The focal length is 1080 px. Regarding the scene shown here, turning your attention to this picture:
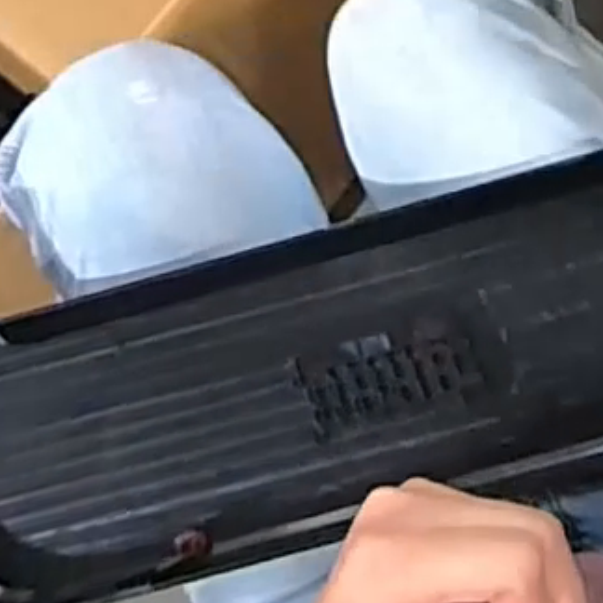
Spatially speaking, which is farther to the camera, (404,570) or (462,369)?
(462,369)

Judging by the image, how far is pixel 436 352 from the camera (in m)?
0.516

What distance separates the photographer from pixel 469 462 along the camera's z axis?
1.679ft

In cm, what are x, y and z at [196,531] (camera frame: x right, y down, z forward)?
(-4.8, 10.6, 53.5)

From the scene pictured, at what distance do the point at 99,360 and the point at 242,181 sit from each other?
0.379ft

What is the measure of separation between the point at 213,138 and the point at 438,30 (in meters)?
0.132

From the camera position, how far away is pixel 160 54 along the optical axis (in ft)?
1.924

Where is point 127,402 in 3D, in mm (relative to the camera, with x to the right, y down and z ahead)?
(-82, 47, 542)

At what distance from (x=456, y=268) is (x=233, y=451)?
0.137 meters

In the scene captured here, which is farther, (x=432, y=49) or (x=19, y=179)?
(x=19, y=179)

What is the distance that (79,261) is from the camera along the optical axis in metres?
0.573

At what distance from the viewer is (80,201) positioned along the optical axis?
0.566 meters

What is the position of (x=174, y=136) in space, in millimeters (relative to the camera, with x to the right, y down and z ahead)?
(-66, -86, 567)

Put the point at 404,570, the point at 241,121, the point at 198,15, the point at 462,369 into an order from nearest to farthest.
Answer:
the point at 404,570, the point at 462,369, the point at 241,121, the point at 198,15

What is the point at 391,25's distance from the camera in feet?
1.820

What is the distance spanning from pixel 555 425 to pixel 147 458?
0.634ft

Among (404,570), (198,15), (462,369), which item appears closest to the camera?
(404,570)

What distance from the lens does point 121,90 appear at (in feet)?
1.883

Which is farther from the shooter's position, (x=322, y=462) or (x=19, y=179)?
(x=19, y=179)

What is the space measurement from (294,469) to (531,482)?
112 millimetres

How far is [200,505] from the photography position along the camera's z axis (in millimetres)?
536

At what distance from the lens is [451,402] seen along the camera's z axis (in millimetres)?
514

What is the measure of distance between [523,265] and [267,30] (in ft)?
0.943
